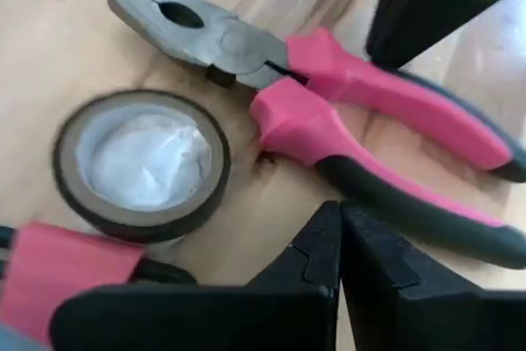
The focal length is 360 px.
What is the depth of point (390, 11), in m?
0.120
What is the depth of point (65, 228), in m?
0.086
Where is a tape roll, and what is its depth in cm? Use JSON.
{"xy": [137, 218], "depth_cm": 8.5}
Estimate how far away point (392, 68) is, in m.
0.126
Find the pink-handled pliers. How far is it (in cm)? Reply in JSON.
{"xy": [304, 72], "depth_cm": 11.1}
